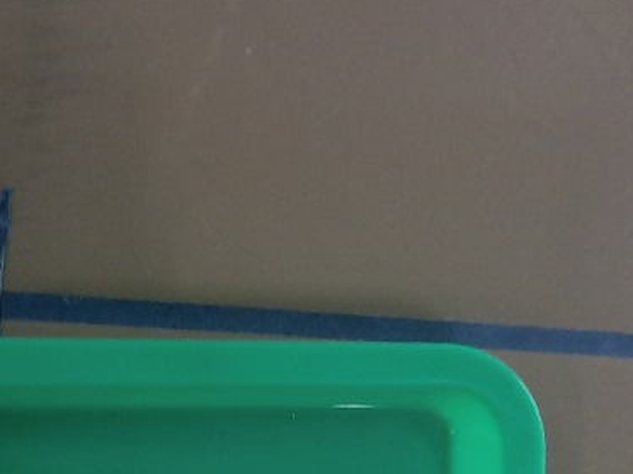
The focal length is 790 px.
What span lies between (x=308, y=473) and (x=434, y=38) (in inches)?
6.81

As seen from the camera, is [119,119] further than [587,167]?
No

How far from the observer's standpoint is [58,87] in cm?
28.8

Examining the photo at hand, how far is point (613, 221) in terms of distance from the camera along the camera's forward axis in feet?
1.036

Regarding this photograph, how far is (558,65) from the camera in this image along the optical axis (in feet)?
1.042

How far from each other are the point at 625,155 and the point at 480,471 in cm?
13.9

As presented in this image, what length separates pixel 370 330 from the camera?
0.976 feet

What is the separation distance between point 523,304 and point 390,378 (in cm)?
7.4

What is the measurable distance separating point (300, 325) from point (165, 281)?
0.171 feet

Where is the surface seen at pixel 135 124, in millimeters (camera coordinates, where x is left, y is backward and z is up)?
(66, -291, 41)

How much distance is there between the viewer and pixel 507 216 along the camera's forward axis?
310 millimetres

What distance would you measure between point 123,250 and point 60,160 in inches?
1.53

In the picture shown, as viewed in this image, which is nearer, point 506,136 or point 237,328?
point 237,328

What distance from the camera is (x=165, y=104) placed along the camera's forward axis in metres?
0.293

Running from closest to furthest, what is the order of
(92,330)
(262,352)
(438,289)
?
(262,352), (92,330), (438,289)

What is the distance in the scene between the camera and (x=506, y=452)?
27.1 centimetres

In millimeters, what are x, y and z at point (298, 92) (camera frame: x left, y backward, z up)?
(7, -301, 54)

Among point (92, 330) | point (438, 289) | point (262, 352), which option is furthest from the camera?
point (438, 289)

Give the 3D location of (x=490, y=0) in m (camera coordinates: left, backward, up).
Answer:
(-0.068, -0.316, 0.092)

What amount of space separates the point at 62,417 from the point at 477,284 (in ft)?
0.530

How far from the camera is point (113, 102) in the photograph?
29.1 centimetres

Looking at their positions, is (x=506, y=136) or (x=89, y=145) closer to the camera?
(x=89, y=145)

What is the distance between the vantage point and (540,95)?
316 millimetres
